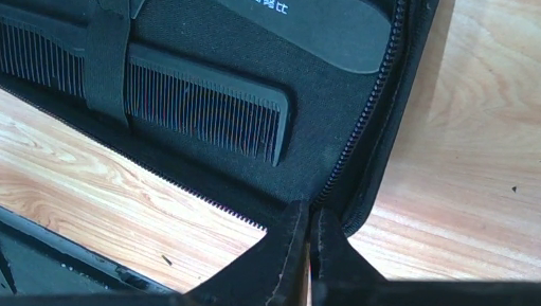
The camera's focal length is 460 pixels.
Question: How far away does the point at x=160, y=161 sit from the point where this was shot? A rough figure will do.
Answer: 19cm

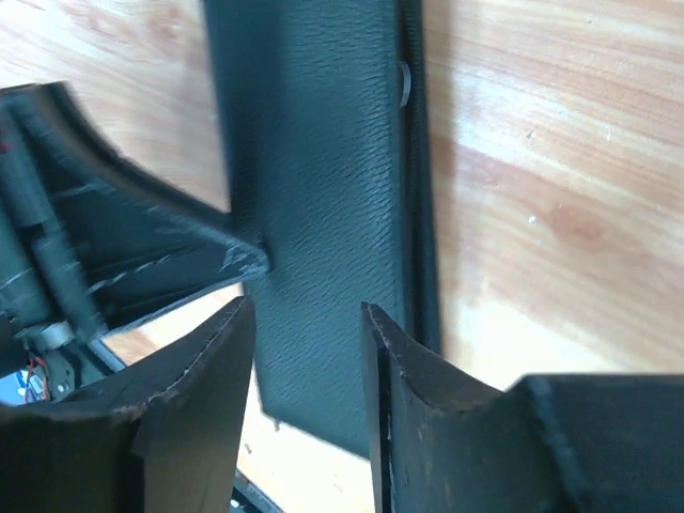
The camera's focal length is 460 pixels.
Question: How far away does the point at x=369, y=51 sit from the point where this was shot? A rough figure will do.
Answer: 17cm

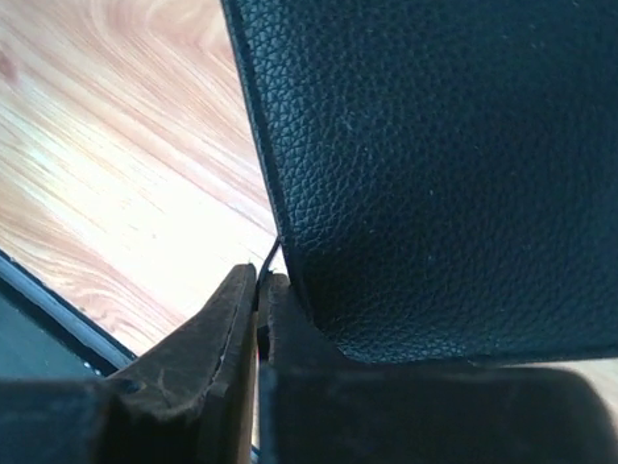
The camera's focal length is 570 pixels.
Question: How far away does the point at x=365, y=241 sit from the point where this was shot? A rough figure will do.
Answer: 12cm

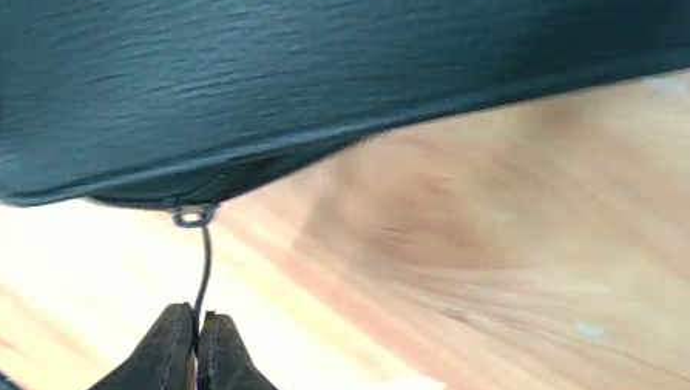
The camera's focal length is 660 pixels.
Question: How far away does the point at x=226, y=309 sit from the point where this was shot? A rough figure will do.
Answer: 19cm

